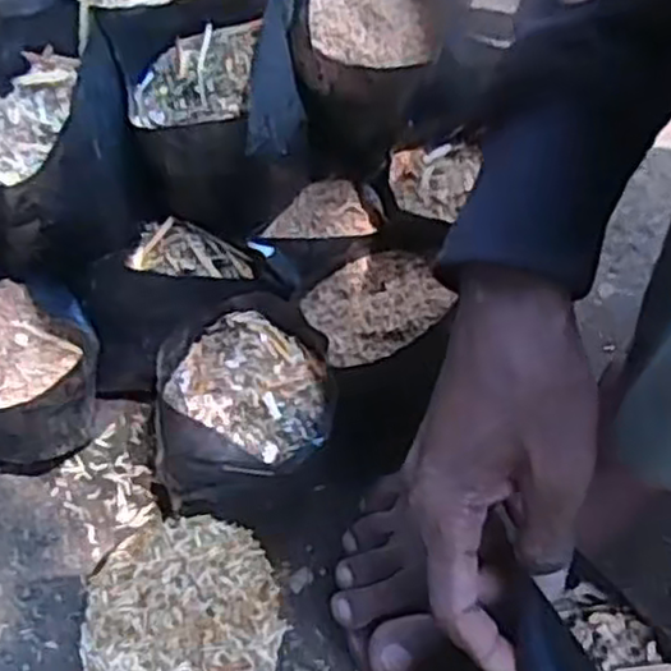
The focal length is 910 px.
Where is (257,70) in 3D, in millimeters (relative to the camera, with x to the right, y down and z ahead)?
(-41, -135, 488)

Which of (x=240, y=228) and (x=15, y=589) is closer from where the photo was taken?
(x=15, y=589)

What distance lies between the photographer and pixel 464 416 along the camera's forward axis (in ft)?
1.084

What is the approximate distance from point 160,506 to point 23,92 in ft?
0.764

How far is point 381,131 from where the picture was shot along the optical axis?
0.539 m

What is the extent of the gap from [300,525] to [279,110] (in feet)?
0.745

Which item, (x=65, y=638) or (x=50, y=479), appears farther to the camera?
(x=50, y=479)

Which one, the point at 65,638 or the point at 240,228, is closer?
the point at 65,638

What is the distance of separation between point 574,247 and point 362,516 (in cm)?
21.7

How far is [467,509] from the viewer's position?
0.337 meters

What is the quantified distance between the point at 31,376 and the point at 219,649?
0.184m

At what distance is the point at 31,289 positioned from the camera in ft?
1.602

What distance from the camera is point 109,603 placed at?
1.268 ft

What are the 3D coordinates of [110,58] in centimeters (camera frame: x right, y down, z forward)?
(-11.4, -13.7, 47.0)

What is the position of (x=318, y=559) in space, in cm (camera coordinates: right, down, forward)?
(-1.0, 12.8, 50.7)

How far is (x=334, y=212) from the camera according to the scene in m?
0.542

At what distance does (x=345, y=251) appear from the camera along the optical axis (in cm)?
52.0

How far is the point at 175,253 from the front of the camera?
50.9cm

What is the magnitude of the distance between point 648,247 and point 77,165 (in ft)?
1.249

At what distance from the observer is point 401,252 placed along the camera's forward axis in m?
0.524

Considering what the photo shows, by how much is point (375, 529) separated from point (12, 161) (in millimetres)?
270
